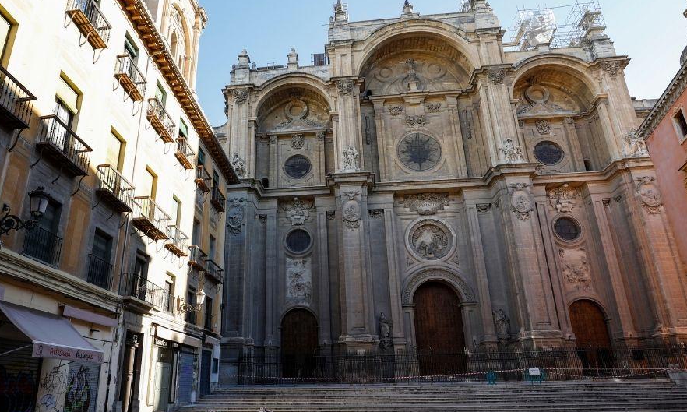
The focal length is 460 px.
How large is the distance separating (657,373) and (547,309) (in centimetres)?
529

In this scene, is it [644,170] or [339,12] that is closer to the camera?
[644,170]

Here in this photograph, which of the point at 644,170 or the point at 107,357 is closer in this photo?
the point at 107,357

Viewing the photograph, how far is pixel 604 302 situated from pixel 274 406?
2072 centimetres

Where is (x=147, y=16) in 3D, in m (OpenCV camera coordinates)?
(-6.80, -6.53, 15.45)

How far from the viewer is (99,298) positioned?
11.9 meters

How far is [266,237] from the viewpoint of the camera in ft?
93.0

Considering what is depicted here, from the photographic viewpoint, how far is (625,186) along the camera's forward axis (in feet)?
94.0

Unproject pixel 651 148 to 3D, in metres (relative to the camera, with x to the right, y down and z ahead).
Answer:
(13.19, -2.44, 21.62)

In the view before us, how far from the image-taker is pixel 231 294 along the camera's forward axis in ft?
83.9

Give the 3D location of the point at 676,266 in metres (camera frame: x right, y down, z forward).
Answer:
(17.60, 3.32, 26.53)

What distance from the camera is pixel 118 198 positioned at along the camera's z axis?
1286 centimetres

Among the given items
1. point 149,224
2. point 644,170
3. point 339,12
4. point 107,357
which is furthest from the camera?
point 339,12

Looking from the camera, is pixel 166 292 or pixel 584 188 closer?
pixel 166 292

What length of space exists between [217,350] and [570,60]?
2915cm

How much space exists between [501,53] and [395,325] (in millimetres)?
19346

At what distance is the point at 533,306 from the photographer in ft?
82.8

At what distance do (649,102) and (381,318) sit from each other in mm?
25419

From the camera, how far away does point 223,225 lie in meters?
24.8

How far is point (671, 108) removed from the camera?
19.5 metres

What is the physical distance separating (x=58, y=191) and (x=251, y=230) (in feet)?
55.0

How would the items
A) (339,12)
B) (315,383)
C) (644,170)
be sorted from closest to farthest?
1. (315,383)
2. (644,170)
3. (339,12)

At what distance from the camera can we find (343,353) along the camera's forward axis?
24.5 meters
